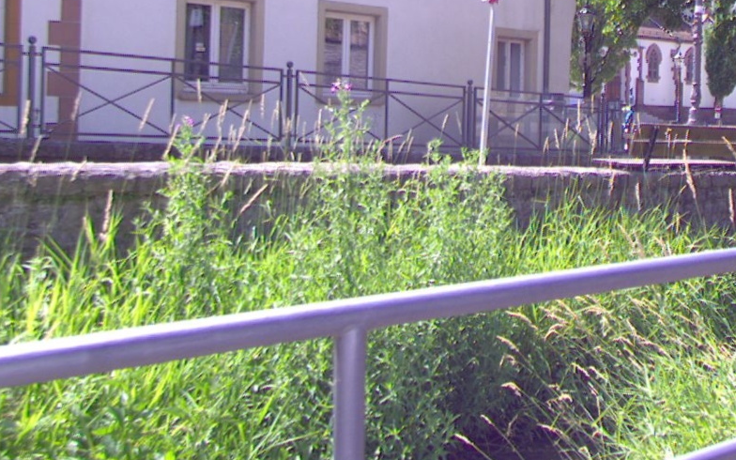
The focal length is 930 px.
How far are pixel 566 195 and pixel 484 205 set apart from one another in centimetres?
179

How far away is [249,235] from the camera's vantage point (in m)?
6.39

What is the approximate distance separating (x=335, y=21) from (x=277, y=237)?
9.78 meters

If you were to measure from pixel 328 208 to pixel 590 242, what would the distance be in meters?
2.66

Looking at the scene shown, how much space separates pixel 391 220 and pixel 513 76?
1160 cm

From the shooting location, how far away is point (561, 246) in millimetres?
7057

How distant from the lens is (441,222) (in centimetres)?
606

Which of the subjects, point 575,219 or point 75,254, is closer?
point 75,254

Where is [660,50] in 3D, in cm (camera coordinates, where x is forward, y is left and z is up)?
(6898, -2260, 1320)

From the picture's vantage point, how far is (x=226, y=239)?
20.5ft

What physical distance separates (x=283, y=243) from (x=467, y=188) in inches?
50.8

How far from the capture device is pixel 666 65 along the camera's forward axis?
6942 cm

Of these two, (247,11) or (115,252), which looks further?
(247,11)

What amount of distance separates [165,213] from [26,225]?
2.48 ft

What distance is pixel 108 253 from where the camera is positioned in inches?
224

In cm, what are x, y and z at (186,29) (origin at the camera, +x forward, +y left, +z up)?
(1379, 262, 282)

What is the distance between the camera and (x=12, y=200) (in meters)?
5.66

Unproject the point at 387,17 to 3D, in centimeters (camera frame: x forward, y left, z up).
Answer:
(1537, -33, 340)

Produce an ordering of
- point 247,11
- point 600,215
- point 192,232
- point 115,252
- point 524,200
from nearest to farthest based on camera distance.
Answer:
1. point 192,232
2. point 115,252
3. point 600,215
4. point 524,200
5. point 247,11

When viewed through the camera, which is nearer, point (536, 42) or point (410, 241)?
point (410, 241)

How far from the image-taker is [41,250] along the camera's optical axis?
5708mm

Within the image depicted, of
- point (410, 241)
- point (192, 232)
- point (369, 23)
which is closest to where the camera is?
point (192, 232)

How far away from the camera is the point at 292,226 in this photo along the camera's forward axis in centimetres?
605
